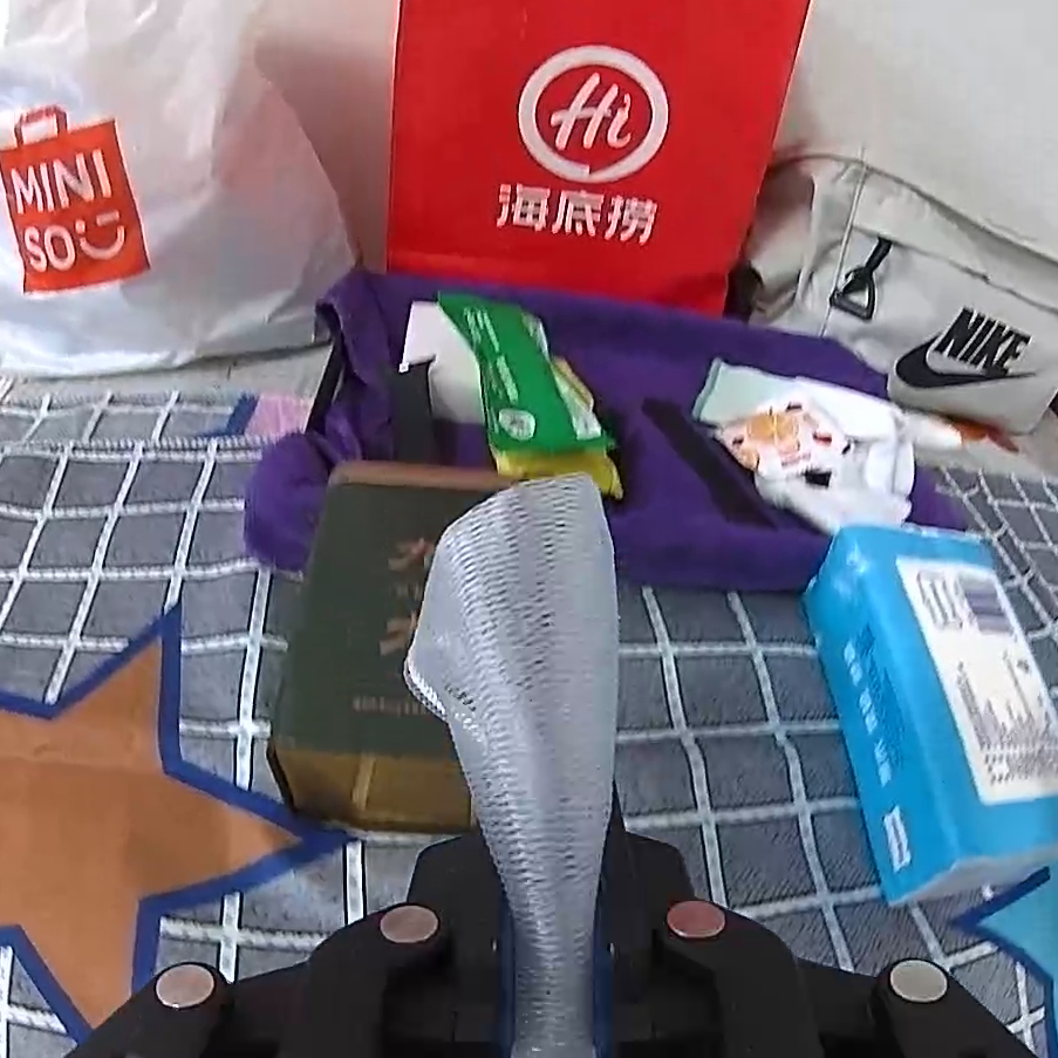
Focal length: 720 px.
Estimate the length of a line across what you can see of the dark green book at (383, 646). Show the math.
True span ≈ 13.2 cm
Opposite edges: (365, 826), (402, 464)
Span in the image = √((402 − 365)² + (826 − 464)²) = 364 px
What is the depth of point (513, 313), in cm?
36.0
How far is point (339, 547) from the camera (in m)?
0.24
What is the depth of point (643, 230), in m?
0.41
